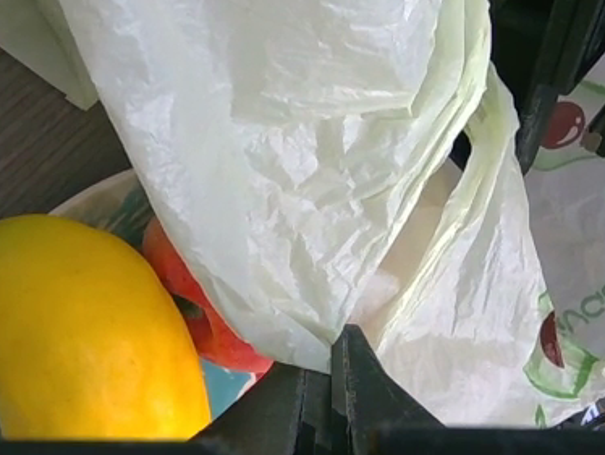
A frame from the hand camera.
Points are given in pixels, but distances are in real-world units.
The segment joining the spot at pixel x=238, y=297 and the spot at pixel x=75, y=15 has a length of 5.4cm.
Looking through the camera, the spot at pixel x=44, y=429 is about 18.7cm away.
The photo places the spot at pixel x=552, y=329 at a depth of 20.1cm.
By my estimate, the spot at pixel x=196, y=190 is 11.7cm from the camera.
